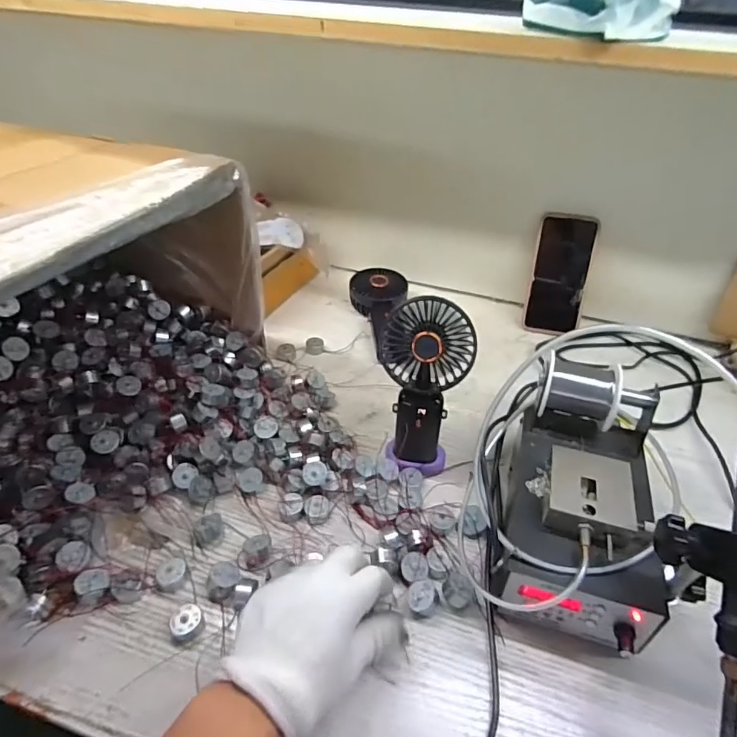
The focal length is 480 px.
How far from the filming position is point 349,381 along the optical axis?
610 mm

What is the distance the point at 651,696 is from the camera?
34.9 centimetres

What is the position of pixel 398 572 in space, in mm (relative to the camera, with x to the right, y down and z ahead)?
(27, 171, 411)

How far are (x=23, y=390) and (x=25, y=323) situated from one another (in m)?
0.077

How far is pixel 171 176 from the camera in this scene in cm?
40.4

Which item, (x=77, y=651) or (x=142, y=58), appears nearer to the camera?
(x=77, y=651)

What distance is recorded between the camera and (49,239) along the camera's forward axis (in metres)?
0.319

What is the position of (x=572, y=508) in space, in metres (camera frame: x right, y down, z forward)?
(0.156, 0.106, 0.360)

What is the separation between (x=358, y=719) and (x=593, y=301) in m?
0.565

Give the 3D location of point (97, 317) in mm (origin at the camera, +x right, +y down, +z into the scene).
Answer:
(-297, -58, 547)

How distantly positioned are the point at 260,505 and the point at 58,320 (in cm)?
29.8

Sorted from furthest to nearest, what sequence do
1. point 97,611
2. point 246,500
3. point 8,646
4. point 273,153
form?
point 273,153 → point 246,500 → point 97,611 → point 8,646

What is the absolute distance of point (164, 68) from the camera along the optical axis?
0.733 metres

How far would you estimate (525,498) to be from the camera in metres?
0.402

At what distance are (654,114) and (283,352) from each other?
0.612 meters

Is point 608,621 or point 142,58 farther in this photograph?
point 142,58

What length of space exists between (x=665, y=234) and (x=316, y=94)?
60.7cm

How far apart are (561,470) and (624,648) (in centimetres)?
12.7

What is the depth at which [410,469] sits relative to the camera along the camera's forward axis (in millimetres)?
489

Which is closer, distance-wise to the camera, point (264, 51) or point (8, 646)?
point (8, 646)

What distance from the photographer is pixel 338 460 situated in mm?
487

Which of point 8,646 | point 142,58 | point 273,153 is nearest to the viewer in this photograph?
point 8,646

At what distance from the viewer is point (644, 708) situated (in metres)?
0.344
